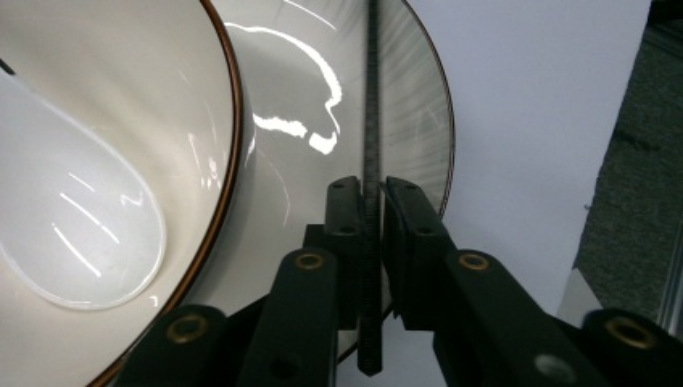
Input: which one is more distant the bowl at column 103, row 97 or point column 337, row 291
Output: bowl at column 103, row 97
Input: distance camera point column 398, row 371
(Unit: inches)
Output: 5.0
Input: Is the gap between the camera and point column 451, row 357 smaller than 4.9 in? Answer yes or no.
Output: yes
Input: How far back from the lens is point column 322, row 176, in inches?
Output: 5.4
Input: depth from camera for point column 614, row 345
(Unit: inches)
Output: 2.1
Input: Camera distance of point column 596, row 141, in inches?
Output: 5.8
